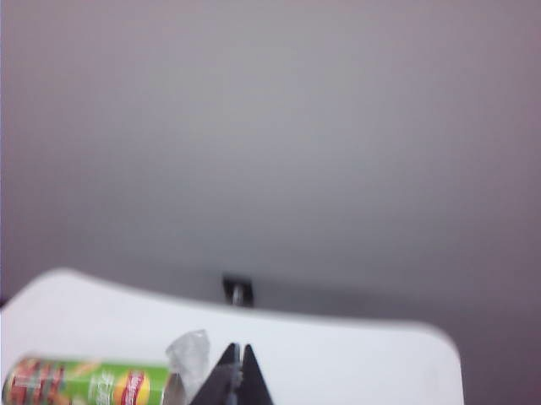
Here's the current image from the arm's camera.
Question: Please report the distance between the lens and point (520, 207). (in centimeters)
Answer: around 72.1 centimeters

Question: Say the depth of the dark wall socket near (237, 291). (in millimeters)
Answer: around 1104 millimeters

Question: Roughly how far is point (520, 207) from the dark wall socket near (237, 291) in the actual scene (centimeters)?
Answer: around 72.6 centimeters

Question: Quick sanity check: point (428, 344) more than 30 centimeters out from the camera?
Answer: yes

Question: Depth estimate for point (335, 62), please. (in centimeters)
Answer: around 68.7 centimeters

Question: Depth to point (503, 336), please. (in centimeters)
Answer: around 89.6 centimeters

